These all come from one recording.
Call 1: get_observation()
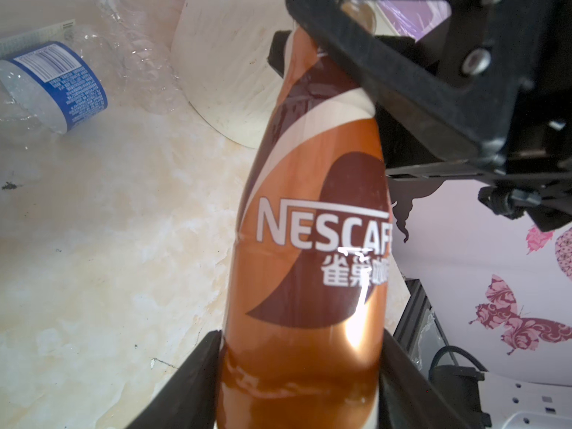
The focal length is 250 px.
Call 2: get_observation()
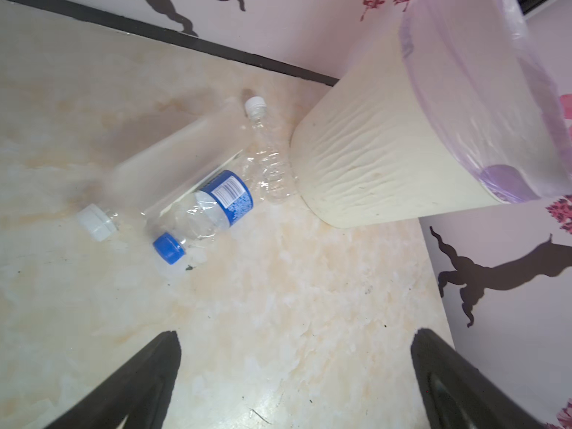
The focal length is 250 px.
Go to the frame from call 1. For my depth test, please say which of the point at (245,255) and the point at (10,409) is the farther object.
the point at (10,409)
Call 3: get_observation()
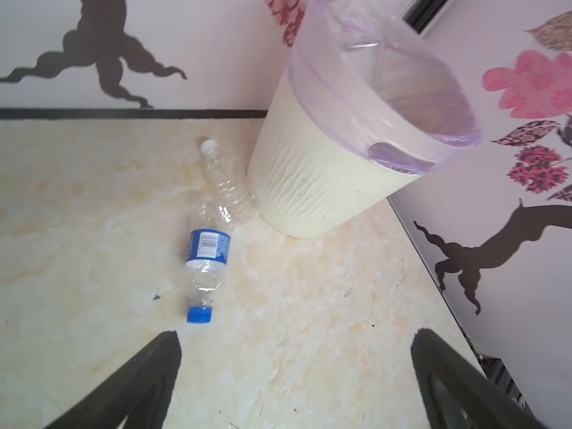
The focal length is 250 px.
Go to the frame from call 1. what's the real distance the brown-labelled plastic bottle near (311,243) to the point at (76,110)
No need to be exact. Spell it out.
ten inches
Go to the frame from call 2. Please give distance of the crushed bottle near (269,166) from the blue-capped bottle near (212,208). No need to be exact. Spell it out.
six inches
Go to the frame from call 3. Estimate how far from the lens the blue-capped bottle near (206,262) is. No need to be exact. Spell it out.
fourteen inches
